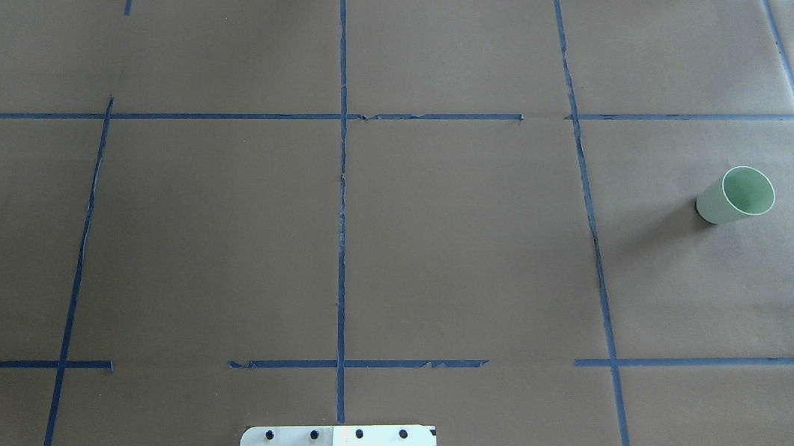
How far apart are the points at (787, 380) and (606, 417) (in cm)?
28.0
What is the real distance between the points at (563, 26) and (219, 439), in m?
0.90
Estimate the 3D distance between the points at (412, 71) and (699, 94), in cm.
50.9
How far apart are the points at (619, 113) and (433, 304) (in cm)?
46.7
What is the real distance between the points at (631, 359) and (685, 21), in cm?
63.7
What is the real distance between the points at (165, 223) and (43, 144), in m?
0.26
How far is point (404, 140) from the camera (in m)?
0.89
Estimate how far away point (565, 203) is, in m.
0.85
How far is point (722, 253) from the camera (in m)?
0.82
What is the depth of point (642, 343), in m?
0.77
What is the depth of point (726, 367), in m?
0.76
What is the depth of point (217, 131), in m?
0.89
